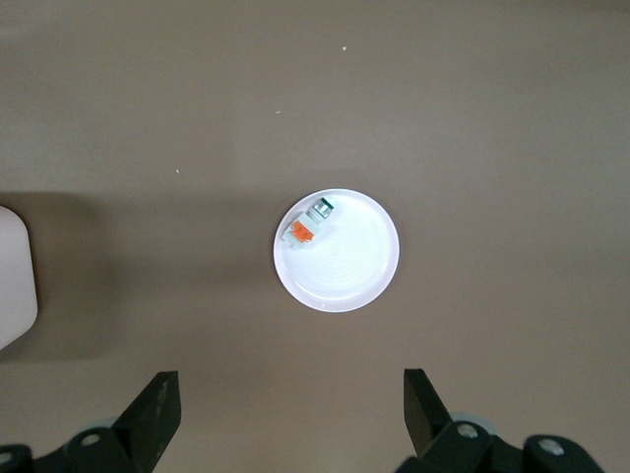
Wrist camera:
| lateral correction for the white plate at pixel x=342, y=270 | 2.1 inches to the right. |
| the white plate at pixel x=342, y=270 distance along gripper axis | 16.4 inches. |
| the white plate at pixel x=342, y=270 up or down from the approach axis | Down. |
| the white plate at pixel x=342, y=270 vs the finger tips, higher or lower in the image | Higher. |
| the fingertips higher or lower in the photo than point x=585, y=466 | Higher. |
